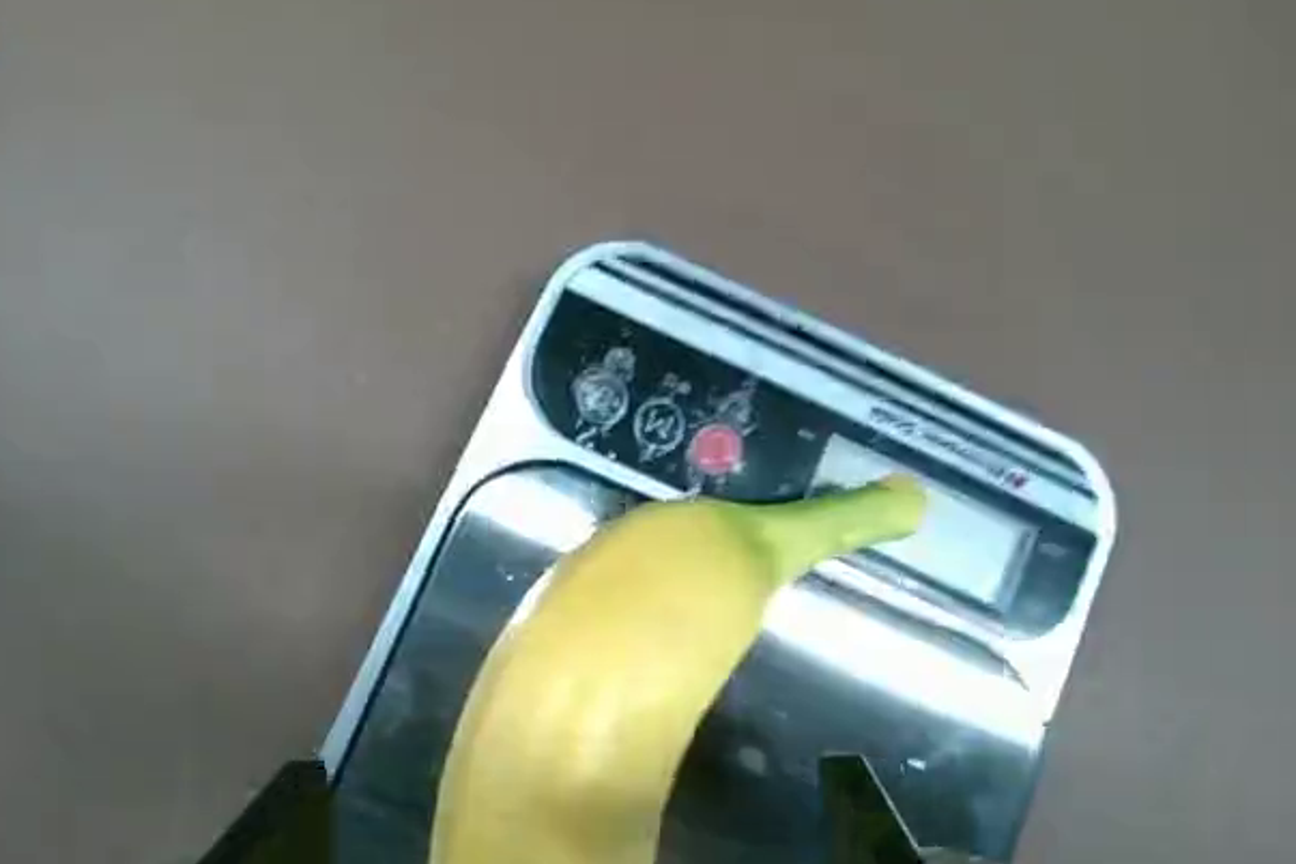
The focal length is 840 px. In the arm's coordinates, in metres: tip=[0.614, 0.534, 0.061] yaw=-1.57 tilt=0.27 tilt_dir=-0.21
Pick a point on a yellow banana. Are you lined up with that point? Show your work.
Yellow banana: pixel (607, 708)
Going straight down, the gripper lands at: (582, 763)
Error right in the image ≈ 0.004 m
Error up in the image ≈ 0.012 m
Image right, in the arm's axes = (cos(yaw), sin(yaw)) = (cos(-1.57), sin(-1.57)) = (0.001, -1.000)
Image up, in the arm's axes = (-sin(yaw), cos(yaw)) = (1.000, 0.001)
Move = error right · image right + error up · image up = 0.004 · (0.001, -1.000) + 0.012 · (1.000, 0.001) = (0.012, -0.004) m
Target = tip + move = (0.614, 0.534) + (0.012, -0.004) = (0.626, 0.530) m
Distance to move = √(0.012² + (-0.004)²) = 0.013 m
Lined up (within 0.02 m)? 0.013 < 0.02, so yes
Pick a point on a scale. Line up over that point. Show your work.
Scale: pixel (841, 469)
Going straight down, the gripper lands at: (582, 763)
Error right in the image ≈ 0.061 m
Error up in the image ≈ 0.060 m
Image right, in the arm's axes = (cos(yaw), sin(yaw)) = (cos(-1.57), sin(-1.57)) = (0.001, -1.000)
Image up, in the arm's axes = (-sin(yaw), cos(yaw)) = (1.000, 0.001)
Move = error right · image right + error up · image up = 0.061 · (0.001, -1.000) + 0.060 · (1.000, 0.001) = (0.060, -0.061) m
Target = tip + move = (0.614, 0.534) + (0.060, -0.061) = (0.674, 0.473) m
Distance to move = √(0.060² + (-0.061)²) = 0.086 m
Already lined up (within 0.02 m)? 0.086 ≥ 0.02, so no
